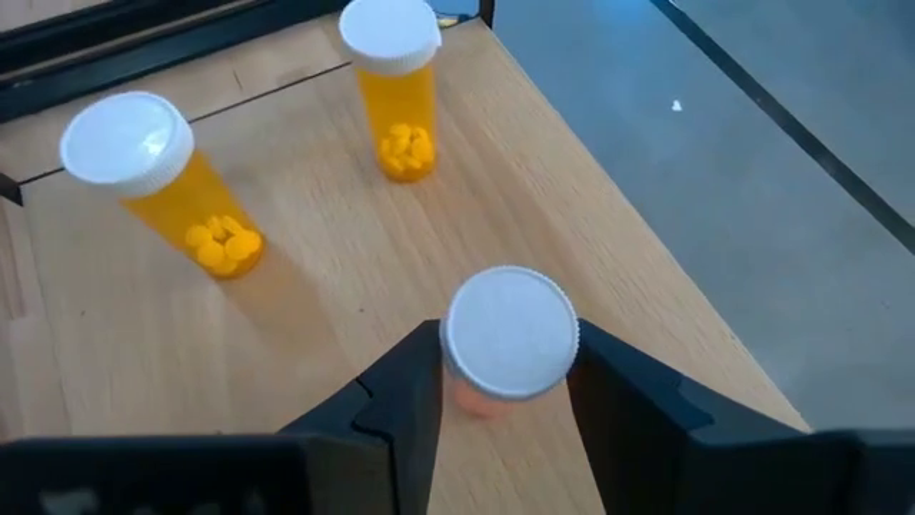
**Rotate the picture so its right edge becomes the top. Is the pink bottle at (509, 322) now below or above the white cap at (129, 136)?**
above

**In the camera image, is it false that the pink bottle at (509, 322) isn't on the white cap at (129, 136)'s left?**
no

